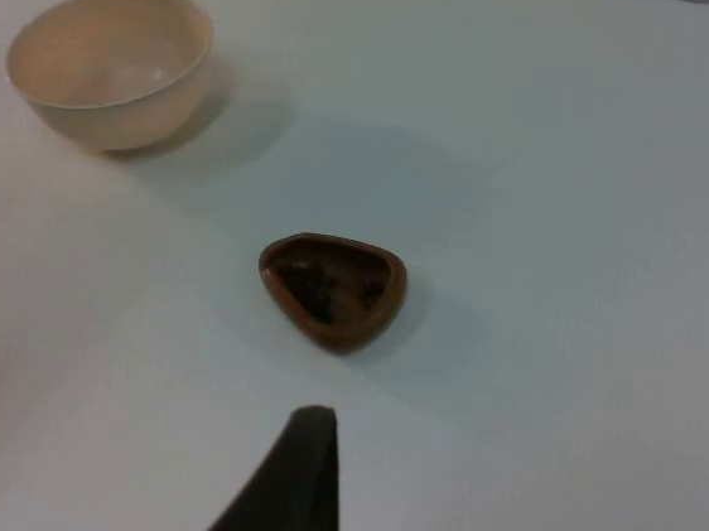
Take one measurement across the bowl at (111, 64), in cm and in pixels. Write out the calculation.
Physical size ≈ 13.9 cm
Opposite edges: (6, 68), (208, 68)
Apparent size = 208 − 6 = 202 px
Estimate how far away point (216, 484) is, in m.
0.40
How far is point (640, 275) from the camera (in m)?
0.49
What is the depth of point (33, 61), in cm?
56.6
